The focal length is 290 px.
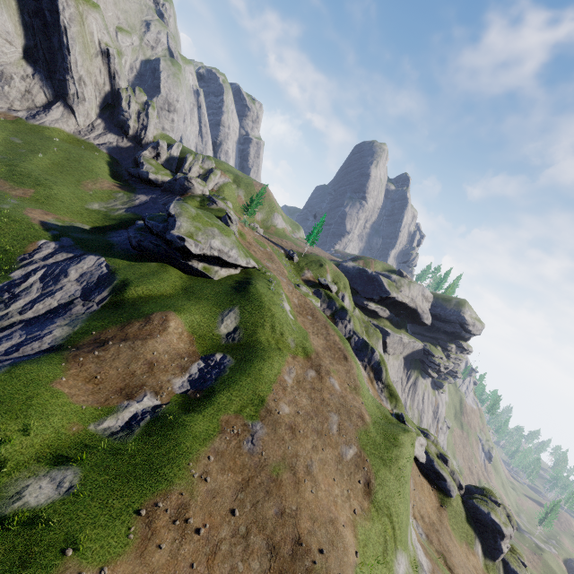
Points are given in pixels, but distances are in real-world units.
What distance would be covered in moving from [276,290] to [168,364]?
58.1 feet

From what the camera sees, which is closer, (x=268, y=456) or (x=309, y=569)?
(x=309, y=569)

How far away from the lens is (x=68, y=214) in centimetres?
4259

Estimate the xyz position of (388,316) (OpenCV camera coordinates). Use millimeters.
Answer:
(25582, 7325, 72125)

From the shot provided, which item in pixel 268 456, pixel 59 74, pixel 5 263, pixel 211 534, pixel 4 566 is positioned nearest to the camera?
pixel 4 566

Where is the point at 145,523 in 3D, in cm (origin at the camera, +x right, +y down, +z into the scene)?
(-640, 1070, 1300)

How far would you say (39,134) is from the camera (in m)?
54.8

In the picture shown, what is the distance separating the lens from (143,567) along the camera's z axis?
11.8 meters

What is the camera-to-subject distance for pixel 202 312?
96.6 ft

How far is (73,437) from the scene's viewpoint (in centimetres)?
1569

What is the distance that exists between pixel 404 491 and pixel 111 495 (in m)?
21.3

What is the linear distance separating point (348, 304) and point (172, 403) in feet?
156

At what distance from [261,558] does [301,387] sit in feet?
44.5

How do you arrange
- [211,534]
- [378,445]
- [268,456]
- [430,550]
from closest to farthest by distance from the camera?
[211,534], [268,456], [378,445], [430,550]

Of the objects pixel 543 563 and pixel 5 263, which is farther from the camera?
pixel 543 563

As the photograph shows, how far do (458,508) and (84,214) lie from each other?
65335 millimetres

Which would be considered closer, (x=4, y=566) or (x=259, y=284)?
(x=4, y=566)

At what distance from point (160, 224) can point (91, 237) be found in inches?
400

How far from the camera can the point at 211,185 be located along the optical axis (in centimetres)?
6419

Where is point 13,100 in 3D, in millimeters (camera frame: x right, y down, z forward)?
(-54239, -37139, 57000)

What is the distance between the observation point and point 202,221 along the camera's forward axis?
3606cm

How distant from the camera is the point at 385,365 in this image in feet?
147

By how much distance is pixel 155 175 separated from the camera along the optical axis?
2281 inches
